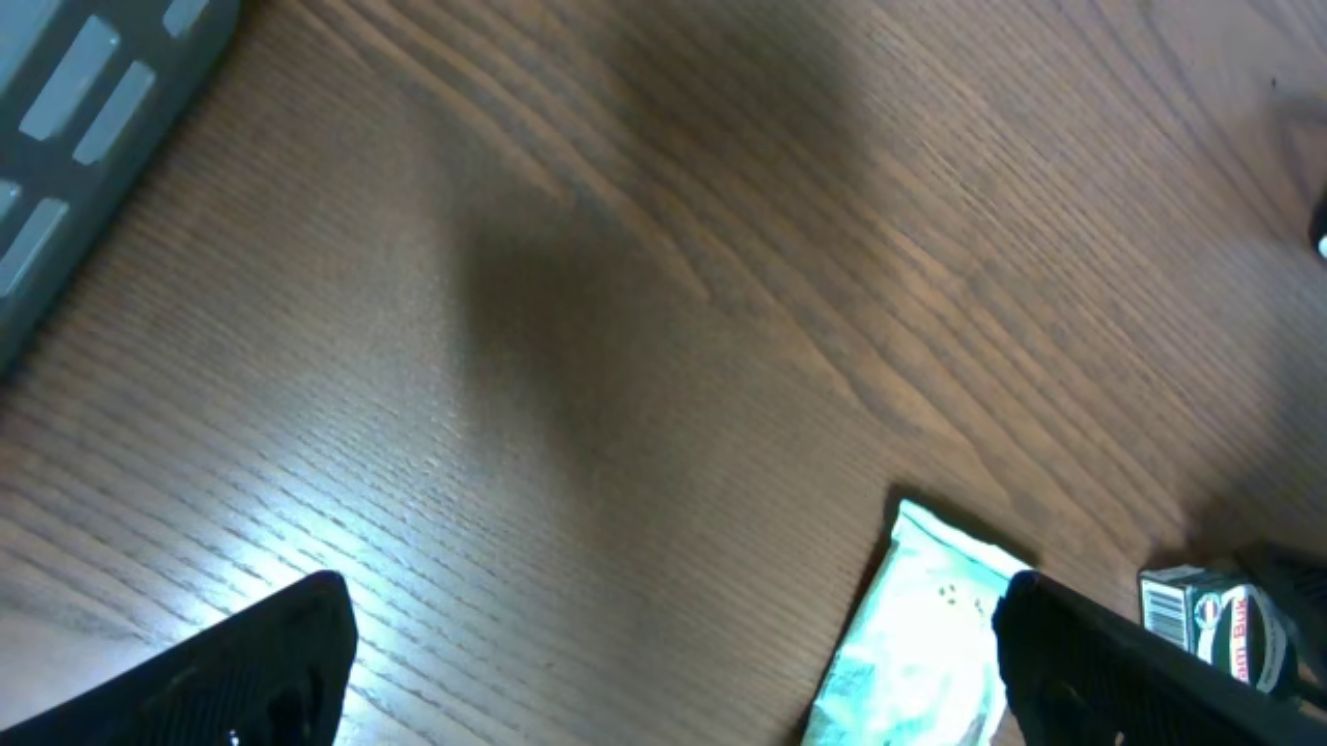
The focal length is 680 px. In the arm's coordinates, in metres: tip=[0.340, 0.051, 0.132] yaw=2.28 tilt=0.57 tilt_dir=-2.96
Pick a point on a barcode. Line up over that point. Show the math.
Barcode: at (1164, 599)
Where the gripper would land: (539, 482)
Error right in the image ~ 0.278 m
Error up in the image ~ -0.061 m
Image right, in the arm's axes = (cos(yaw), sin(yaw)) = (cos(2.28), sin(2.28)) = (-0.651, 0.759)
Image up, in the arm's axes = (-sin(yaw), cos(yaw)) = (-0.759, -0.651)
Move = error right * image right + error up * image up = 0.278 * (-0.651, 0.759) + (-0.061) * (-0.759, -0.651) = (-0.135, 0.251) m
New position = tip + move = (0.340, 0.051) + (-0.135, 0.251) = (0.205, 0.302) m
Distance to move = sqrt((-0.135)**2 + 0.251**2) = 0.285 m
Lined up before the move (within 0.02 m)? 0.285 >= 0.02, so no
